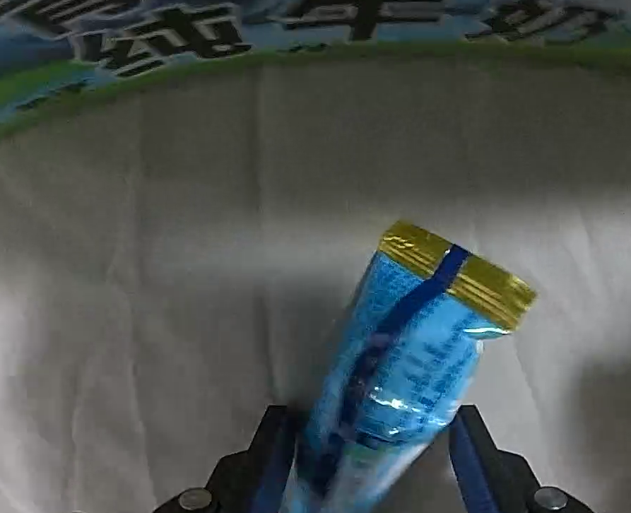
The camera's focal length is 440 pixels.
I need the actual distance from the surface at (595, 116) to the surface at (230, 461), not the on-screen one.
132 mm.
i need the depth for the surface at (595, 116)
102 mm.
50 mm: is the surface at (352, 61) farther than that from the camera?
Yes.
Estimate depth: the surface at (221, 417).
106 mm.
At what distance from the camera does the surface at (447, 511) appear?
105 mm.
